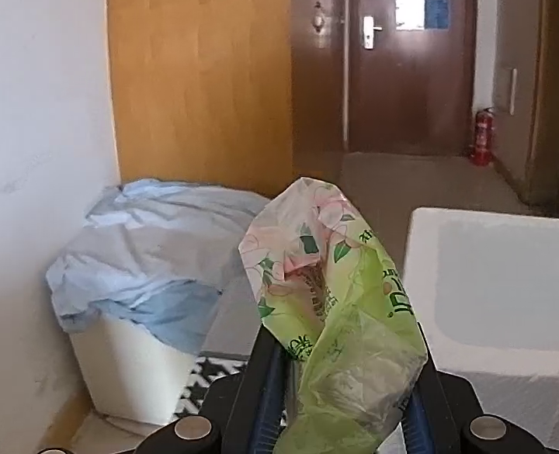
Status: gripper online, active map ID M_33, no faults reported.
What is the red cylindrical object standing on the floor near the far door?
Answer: A fire extinguisher
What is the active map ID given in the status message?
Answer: M_33
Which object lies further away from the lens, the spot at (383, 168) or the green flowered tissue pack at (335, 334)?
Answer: the spot at (383, 168)
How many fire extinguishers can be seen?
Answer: There is one fire extinguisher.
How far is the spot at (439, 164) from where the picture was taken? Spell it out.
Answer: three hundred fifty-five centimetres
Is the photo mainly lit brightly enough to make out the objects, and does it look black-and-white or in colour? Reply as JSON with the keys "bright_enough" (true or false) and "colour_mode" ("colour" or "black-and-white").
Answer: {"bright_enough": true, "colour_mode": "colour"}
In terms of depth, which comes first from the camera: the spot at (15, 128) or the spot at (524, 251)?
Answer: the spot at (524, 251)
